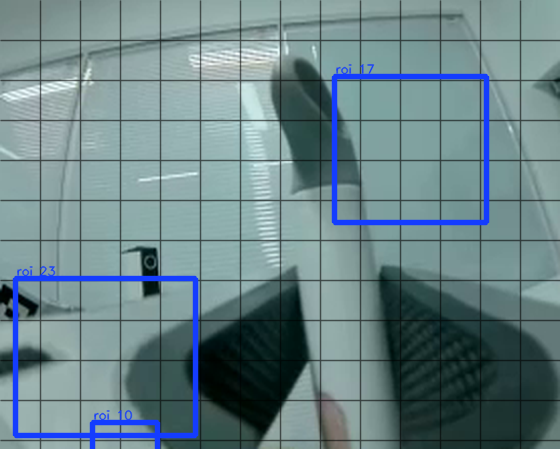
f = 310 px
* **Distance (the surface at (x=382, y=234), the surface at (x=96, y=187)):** 1.3 meters.
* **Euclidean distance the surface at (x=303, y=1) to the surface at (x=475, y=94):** 1.1 meters.
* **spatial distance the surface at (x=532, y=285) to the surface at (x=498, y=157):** 0.6 meters.
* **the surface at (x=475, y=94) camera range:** 1.3 meters.
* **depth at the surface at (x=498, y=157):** 1.2 meters.
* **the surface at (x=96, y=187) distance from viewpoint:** 1.4 meters.
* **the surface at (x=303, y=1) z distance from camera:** 1.4 meters.
